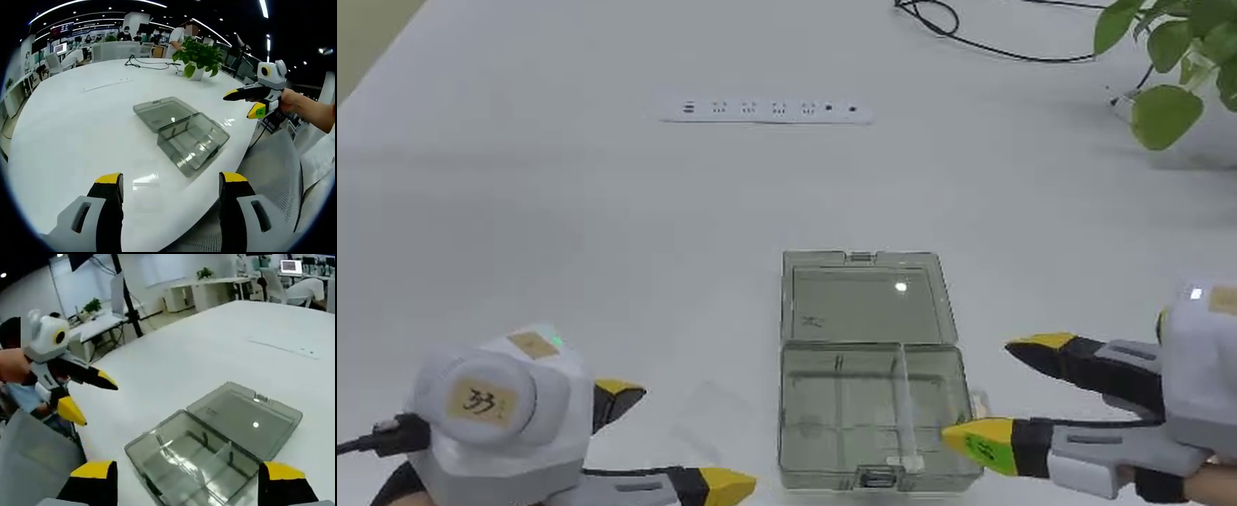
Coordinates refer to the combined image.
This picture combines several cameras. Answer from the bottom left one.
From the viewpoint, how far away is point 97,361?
77.1 centimetres

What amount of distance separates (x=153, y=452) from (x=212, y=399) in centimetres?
13.9

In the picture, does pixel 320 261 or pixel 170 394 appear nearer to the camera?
pixel 170 394

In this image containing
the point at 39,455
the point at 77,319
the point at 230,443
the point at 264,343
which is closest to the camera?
the point at 230,443

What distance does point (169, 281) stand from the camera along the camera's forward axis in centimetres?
500.1

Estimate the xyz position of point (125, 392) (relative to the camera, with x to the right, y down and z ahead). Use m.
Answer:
(-0.112, 0.032, 0.480)

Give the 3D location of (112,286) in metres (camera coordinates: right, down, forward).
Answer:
(-0.326, -0.535, 0.918)

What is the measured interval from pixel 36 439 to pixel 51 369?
133 mm

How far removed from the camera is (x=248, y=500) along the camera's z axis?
14.7 centimetres

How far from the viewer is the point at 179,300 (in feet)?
15.142

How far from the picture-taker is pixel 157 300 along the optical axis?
5.032m

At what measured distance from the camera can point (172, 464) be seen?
10.15 inches

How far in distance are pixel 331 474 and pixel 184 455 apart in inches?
9.00

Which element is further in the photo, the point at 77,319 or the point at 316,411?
the point at 77,319

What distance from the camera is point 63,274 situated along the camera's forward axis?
12.346 feet

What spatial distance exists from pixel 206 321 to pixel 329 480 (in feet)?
2.686

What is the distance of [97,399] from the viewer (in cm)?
48.6

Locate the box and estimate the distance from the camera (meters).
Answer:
[209,448], 0.262 meters
